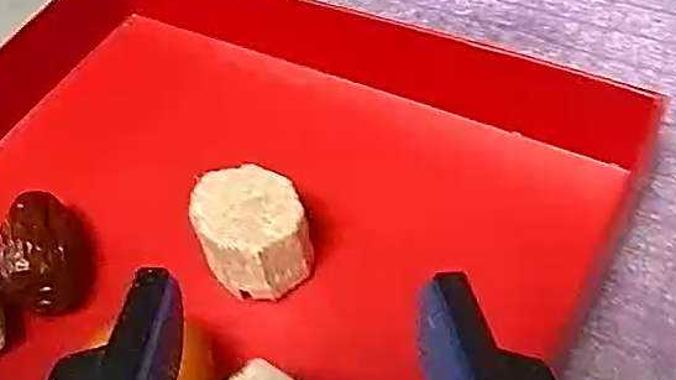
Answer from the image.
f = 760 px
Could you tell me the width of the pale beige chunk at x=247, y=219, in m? About 0.031 meters, judging by the image.
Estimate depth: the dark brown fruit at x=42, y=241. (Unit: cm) The dark brown fruit at x=42, y=241 sits about 22.3 centimeters away.
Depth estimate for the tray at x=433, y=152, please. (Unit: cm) 24.1 centimeters or so.
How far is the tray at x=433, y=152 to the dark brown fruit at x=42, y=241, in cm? 12.7 centimeters
